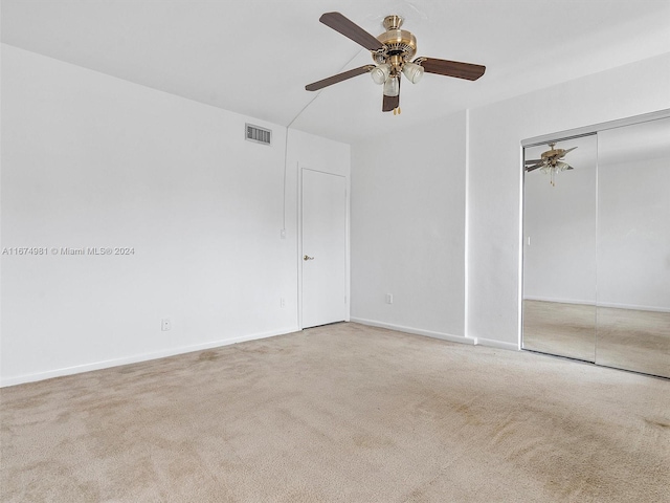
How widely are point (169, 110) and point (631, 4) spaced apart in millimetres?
3856

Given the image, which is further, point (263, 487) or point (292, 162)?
point (292, 162)

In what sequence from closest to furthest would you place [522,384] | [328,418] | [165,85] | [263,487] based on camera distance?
[263,487]
[328,418]
[522,384]
[165,85]

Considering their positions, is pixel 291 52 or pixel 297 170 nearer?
pixel 291 52

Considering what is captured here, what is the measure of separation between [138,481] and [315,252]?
11.8 ft

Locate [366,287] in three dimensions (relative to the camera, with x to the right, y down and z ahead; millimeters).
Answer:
(460, 520, 5297)

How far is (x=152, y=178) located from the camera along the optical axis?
361 cm

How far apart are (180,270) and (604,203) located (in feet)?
13.7

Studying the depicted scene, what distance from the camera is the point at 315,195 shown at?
5086 mm

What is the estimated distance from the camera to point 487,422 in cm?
227

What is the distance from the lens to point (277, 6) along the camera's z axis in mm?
2389

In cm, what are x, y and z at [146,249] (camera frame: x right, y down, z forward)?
(-184, -2, 358)

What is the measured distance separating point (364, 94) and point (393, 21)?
1.31 meters

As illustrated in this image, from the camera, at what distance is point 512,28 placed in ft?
8.61

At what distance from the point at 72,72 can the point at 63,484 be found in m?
3.17

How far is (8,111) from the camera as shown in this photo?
9.48ft

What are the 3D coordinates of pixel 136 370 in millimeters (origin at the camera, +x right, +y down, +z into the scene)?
(-1760, 1054, 3266)

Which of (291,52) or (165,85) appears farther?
(165,85)

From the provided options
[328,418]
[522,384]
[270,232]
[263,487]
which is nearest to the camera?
[263,487]

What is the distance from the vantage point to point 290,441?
6.73ft

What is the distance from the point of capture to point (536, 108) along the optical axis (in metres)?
3.71

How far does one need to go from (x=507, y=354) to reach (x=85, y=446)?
3.55 m

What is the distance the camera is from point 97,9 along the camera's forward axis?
8.02 feet
